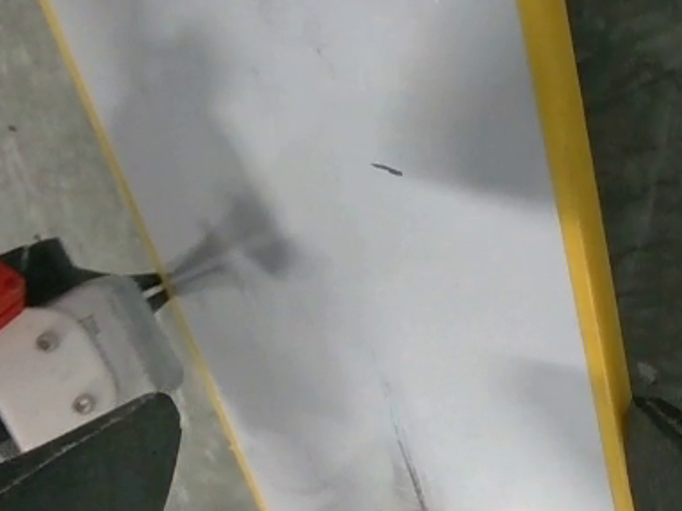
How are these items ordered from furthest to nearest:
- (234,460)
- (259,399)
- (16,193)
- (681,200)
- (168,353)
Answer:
1. (16,193)
2. (234,460)
3. (259,399)
4. (168,353)
5. (681,200)

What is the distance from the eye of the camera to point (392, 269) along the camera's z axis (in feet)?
0.758

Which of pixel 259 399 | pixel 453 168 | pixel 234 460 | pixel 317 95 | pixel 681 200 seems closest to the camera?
pixel 681 200

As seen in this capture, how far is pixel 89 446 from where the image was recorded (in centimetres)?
11.5

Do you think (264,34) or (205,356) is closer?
(264,34)

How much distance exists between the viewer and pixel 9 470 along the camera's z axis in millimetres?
106

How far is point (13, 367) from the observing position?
22.4 centimetres

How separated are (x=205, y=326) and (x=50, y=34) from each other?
14.6 centimetres

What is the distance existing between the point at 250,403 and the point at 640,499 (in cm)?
26.7

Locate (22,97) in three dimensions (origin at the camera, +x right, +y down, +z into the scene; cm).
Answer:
(-16.1, -8.0, 42.0)

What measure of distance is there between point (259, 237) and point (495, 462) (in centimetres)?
12.3

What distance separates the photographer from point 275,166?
26.4 cm

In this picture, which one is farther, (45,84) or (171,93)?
(45,84)

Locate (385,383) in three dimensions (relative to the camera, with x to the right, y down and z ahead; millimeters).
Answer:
(15, 44, 263)

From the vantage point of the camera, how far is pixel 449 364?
0.225 m

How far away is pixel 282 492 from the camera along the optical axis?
394 millimetres

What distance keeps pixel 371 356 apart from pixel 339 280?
2.9cm

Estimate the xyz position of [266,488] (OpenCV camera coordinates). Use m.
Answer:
(-0.040, 0.125, 0.413)

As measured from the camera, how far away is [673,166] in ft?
0.556

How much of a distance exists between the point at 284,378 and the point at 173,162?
9.9 cm

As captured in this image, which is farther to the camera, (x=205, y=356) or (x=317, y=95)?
(x=205, y=356)

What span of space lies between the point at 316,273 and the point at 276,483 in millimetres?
168

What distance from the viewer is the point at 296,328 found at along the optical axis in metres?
0.301
